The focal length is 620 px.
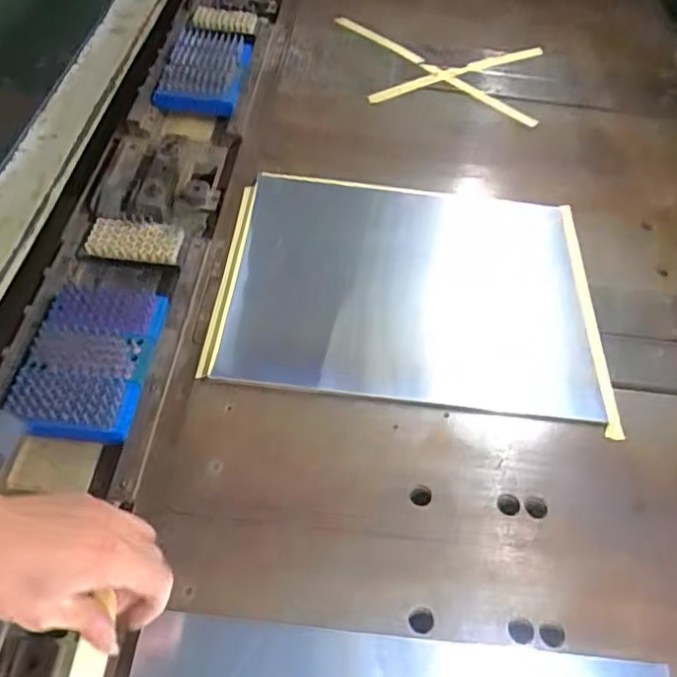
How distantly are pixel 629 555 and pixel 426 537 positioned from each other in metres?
0.175

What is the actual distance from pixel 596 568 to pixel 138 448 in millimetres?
414

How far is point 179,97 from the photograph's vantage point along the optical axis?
0.905m

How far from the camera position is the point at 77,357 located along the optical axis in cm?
60.2

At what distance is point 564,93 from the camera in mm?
1093

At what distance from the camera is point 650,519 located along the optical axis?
22.12 inches

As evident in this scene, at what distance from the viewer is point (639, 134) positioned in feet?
3.055

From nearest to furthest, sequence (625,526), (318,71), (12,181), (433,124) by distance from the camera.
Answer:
(625,526)
(12,181)
(433,124)
(318,71)

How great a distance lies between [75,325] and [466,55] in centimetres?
78.0

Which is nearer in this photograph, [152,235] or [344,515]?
[344,515]

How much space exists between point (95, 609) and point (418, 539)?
0.868ft

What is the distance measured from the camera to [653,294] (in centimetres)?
75.6

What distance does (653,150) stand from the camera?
918 mm

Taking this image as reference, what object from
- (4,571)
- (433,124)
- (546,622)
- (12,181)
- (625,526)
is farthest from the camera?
(433,124)

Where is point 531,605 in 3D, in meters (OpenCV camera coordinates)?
(0.157, 0.217, 0.506)

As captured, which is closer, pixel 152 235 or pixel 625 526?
pixel 625 526

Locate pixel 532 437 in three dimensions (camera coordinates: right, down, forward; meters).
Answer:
(0.190, 0.097, 0.607)

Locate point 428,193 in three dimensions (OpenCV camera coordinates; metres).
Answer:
(0.120, -0.192, 0.826)

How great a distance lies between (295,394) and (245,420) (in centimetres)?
5.6

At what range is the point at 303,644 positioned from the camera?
1.533ft

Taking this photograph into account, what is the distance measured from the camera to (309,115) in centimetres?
95.5

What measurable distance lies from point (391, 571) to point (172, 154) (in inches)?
24.29

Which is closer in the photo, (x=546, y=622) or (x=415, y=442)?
(x=546, y=622)
